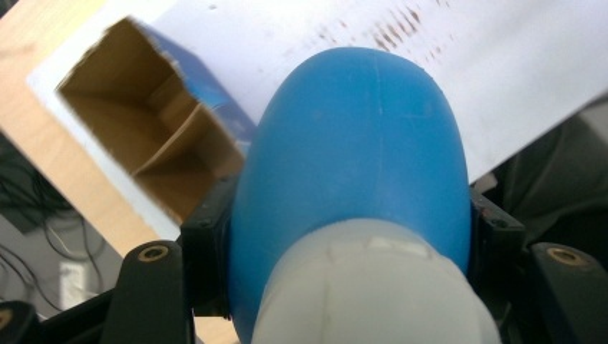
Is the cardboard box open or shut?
The cardboard box is open, with its inside showing.
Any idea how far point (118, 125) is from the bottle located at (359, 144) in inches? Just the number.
13.2
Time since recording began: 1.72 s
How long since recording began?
1.72 s
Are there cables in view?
Yes, at the left
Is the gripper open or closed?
Open, around an object
